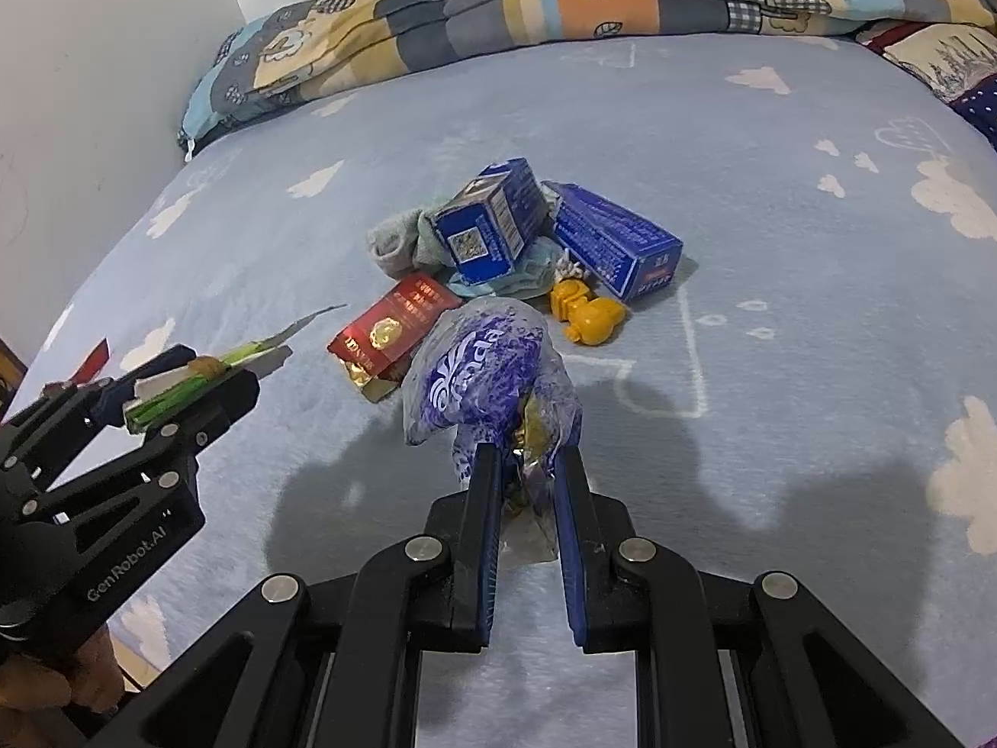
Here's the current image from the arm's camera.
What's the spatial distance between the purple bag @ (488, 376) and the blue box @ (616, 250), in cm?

Best guess: 15.9 cm.

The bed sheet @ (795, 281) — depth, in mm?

It's 271 mm away.

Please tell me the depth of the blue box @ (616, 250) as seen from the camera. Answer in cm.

Depth: 26.0 cm.

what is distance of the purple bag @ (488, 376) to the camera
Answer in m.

Roughly 0.127 m.

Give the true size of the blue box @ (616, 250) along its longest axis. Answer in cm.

8.5 cm end to end.

